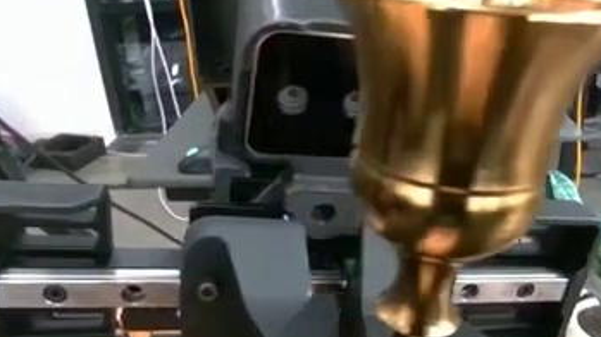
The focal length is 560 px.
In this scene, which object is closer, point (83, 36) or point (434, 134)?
point (434, 134)

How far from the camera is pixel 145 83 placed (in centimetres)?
390.2

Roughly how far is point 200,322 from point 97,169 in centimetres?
360.1

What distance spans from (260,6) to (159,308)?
91mm

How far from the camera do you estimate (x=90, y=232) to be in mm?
160

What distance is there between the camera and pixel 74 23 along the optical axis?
11.789 feet

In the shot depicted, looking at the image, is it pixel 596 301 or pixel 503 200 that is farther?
pixel 596 301

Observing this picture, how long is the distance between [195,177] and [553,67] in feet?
3.204

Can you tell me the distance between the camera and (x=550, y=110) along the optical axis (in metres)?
0.065

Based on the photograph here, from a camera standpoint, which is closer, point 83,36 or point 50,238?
point 50,238

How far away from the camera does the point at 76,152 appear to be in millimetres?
3445

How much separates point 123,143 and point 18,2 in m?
1.028

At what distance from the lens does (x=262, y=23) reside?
0.144 meters

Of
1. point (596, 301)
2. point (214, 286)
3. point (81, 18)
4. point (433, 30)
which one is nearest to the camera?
point (433, 30)

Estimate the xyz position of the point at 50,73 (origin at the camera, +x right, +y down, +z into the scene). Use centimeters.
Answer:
(-156.4, -59.1, 362.1)

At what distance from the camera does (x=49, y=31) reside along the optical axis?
354.8 centimetres

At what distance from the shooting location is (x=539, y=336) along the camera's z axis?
0.186 m

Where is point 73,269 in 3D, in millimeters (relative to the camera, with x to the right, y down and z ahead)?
(-63, 28, 156)

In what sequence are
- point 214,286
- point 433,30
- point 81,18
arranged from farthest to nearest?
point 81,18
point 214,286
point 433,30

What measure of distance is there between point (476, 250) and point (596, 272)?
1.730ft

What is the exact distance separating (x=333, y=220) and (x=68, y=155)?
3.534m

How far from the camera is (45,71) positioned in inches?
141.94

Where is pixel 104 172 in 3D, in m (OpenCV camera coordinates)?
(-1.196, 0.034, 3.465)
